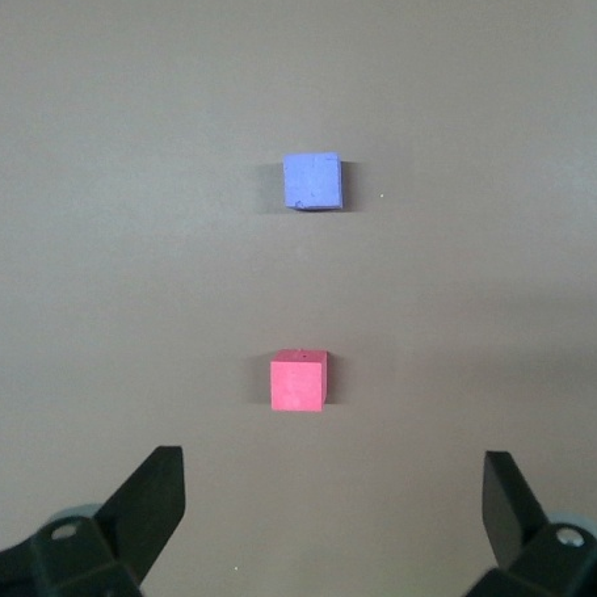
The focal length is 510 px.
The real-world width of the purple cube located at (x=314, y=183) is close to 6 cm.
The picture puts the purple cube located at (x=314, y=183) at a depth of 57 cm.
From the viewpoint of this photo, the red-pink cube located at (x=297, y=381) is 59 cm away.
